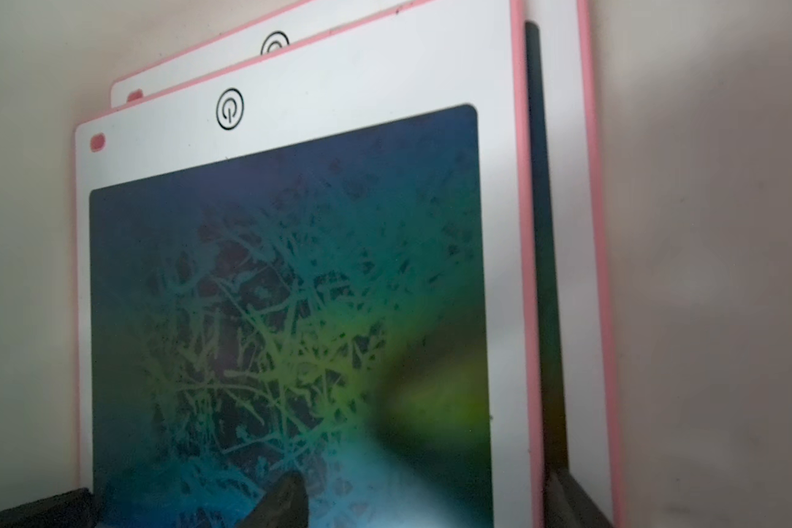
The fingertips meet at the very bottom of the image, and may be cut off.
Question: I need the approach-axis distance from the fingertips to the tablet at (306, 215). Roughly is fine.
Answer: 5 centimeters

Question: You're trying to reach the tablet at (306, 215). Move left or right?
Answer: Left

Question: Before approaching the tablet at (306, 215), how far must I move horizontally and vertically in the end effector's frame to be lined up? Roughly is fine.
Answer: Left: 4 centimeters and up: 5 centimeters

